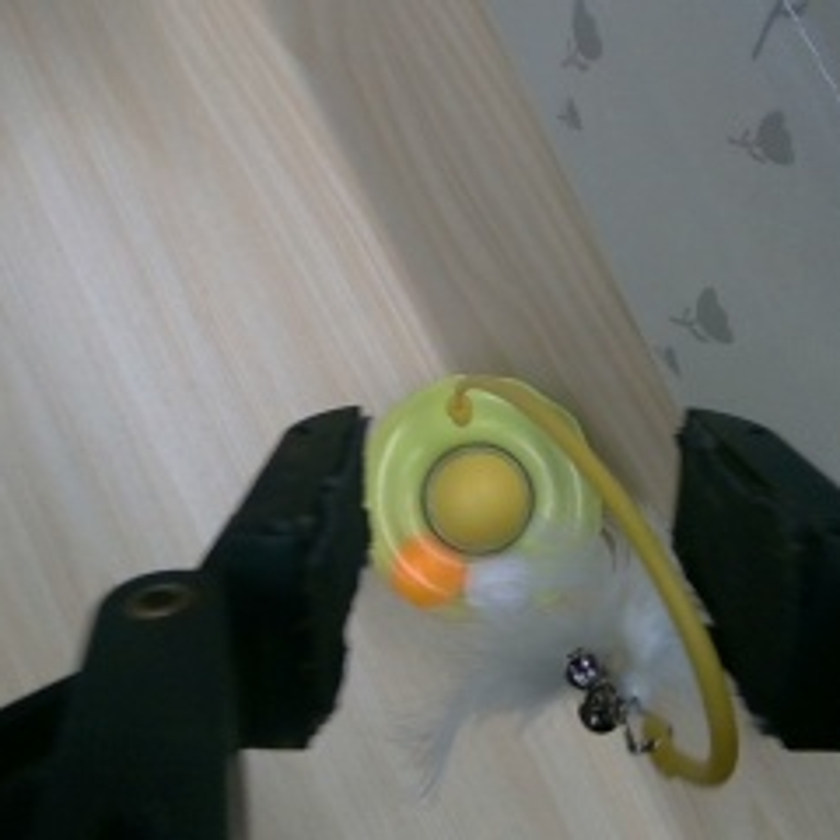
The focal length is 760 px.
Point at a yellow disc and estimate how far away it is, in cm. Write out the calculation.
Location: (477, 495)
Edges: (440, 462), (514, 537)
Apparent span = sqrt((514 - 440)**2 + (537 - 462)**2) = 105 px
Actual span ~ 3.5 cm
Distance = focal length * actual span / apparent span = 760 * 3.5 / 105 = 25.3 cm
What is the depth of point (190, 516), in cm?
31.0
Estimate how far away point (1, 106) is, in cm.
32.7
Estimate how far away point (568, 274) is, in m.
0.319
